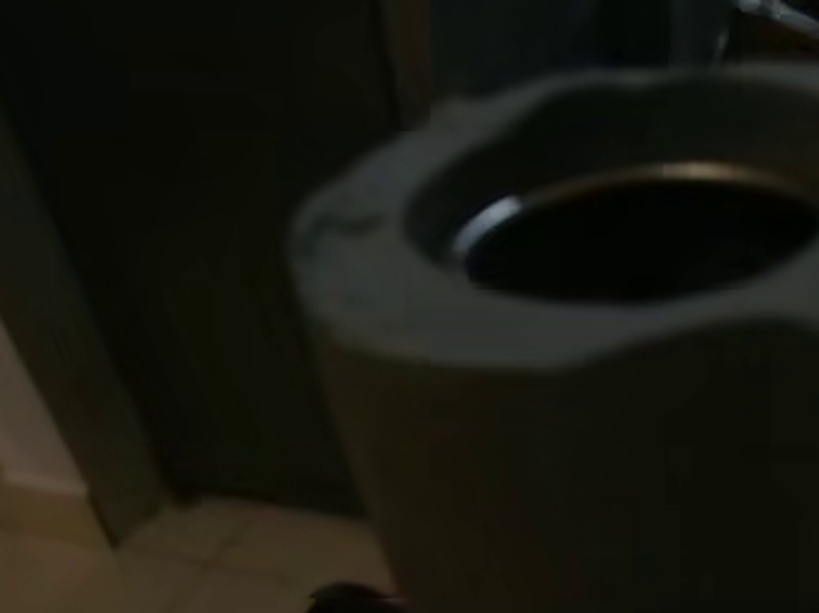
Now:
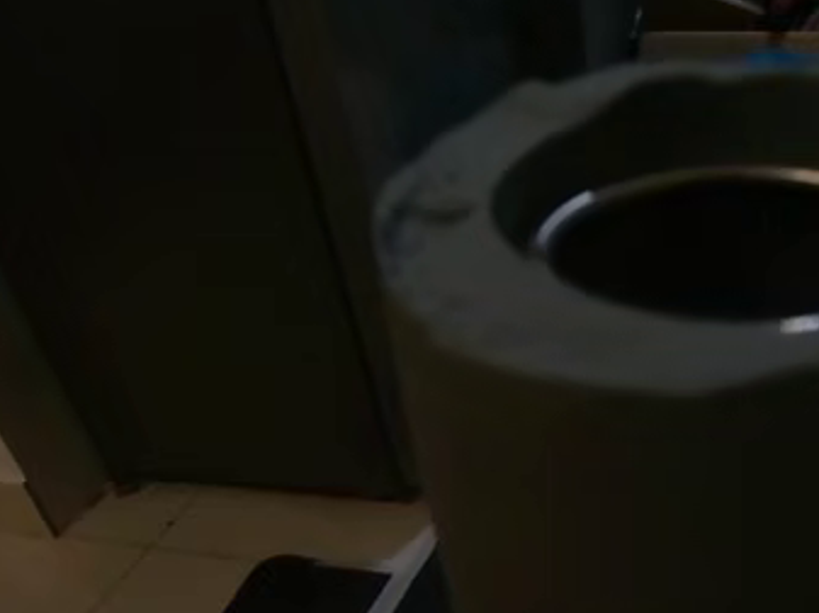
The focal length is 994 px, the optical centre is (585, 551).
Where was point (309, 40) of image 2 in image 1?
[416, 68]
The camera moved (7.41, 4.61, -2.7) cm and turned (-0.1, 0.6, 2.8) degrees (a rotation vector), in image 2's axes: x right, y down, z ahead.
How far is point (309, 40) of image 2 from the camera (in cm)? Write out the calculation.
In image 1: (416, 68)
Lens distortion: small
Without the rotation = (416, 68) rotated by (0.1, -0.6, -2.8) degrees = (382, 74)
Parallax in x = 382 - 309 = 73 px
Pixels from centre = 382 - 585 = -203 px
Depth = (focal length × move right - pixels from centre × move ahead) / parallax = (994 × 7.41 - (-203) × (-2.7)) / 73 = (7365.54 - 548.1) / 73 = 6817.44 / 73 = 93.4 cm
